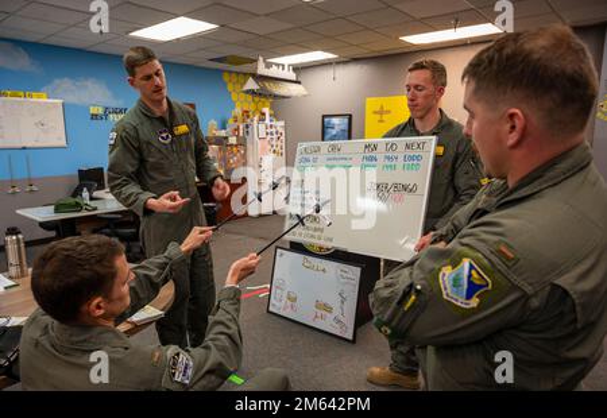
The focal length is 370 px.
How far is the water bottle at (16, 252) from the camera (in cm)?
187.6
